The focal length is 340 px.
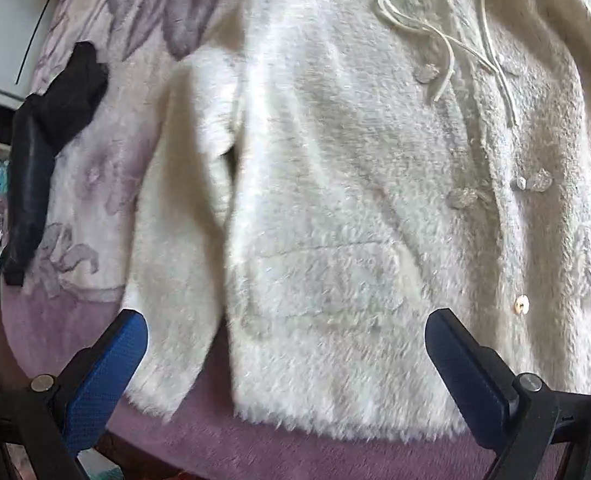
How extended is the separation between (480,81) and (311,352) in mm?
293

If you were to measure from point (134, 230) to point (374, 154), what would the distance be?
297 millimetres

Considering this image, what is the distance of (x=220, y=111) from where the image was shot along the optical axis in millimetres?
316

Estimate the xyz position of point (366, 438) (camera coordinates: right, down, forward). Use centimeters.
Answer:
(6.6, 18.5, 26.7)

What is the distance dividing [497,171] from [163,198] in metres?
0.35

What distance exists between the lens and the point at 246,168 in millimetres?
303

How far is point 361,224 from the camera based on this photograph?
27.2 centimetres

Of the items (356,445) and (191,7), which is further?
(191,7)

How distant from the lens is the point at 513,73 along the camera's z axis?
0.25m

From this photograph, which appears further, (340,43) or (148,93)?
(148,93)

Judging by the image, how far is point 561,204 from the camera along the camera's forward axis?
0.22 metres

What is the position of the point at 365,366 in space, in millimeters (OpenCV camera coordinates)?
(57, 104, 258)

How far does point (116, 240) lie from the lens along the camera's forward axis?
0.40 metres

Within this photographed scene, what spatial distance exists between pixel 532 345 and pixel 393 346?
0.395ft

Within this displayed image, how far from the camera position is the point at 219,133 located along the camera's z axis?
1.043ft

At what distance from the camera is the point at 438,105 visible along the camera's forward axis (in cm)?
27.0

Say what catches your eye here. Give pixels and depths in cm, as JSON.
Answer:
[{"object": "purple floral bedspread", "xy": [311, 454], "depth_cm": 29.0}, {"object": "black garment", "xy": [47, 147], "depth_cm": 46.6}, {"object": "fluffy white cardigan", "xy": [382, 181], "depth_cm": 27.1}]
